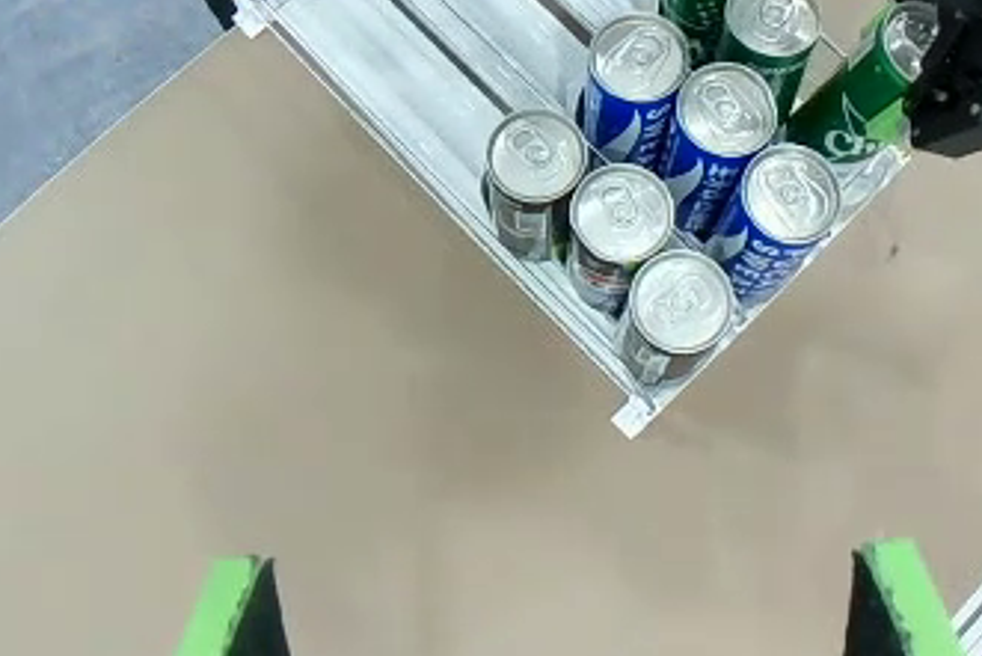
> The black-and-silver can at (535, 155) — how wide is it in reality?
I'd say 0.045 meters.
